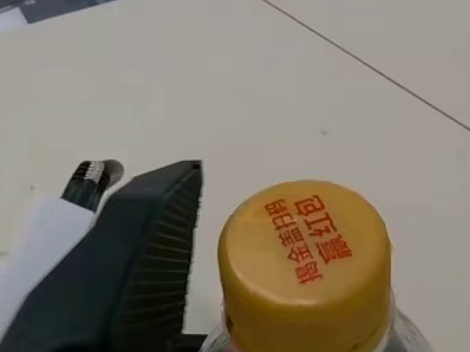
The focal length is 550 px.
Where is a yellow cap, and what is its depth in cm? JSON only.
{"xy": [304, 244], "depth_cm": 8.7}
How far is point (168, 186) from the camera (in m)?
0.08
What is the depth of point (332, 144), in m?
0.37
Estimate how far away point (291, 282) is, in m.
0.08
